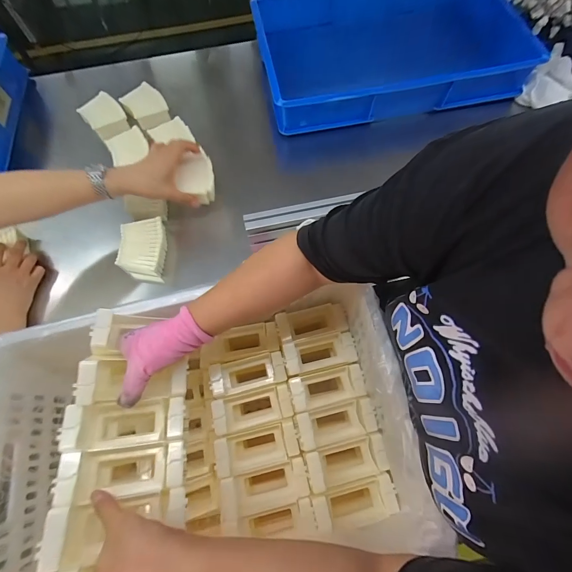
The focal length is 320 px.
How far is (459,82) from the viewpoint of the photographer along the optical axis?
68.8 centimetres

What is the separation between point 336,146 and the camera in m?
0.795

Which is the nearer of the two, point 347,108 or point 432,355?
point 432,355

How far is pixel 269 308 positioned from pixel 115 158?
0.585 m

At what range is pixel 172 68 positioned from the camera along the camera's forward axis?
937mm

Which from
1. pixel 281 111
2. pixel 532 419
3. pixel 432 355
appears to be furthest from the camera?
pixel 281 111

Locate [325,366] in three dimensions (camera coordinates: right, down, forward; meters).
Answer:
(0.066, 0.135, 0.532)

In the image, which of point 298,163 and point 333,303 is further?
point 298,163

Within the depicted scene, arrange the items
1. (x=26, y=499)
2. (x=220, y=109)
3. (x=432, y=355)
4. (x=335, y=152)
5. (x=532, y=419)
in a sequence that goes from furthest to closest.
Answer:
1. (x=220, y=109)
2. (x=335, y=152)
3. (x=26, y=499)
4. (x=432, y=355)
5. (x=532, y=419)

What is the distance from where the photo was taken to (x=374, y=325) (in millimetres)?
420

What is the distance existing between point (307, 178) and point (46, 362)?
2.295 feet

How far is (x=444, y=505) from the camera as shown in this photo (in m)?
0.268

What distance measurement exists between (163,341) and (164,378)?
0.096 meters

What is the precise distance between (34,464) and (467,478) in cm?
55.8

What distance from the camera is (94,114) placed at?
749 millimetres

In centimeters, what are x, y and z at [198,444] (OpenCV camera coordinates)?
(-14.8, 26.8, 53.6)

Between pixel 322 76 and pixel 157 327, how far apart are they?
0.972 m

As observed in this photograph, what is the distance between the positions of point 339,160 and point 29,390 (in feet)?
2.596

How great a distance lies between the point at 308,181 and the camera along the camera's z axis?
86.6 cm

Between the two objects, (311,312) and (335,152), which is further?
(335,152)

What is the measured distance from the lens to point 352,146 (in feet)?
2.630

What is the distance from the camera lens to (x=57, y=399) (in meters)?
0.531

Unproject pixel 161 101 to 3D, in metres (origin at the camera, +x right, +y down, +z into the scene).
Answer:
(-0.308, -0.457, 0.783)
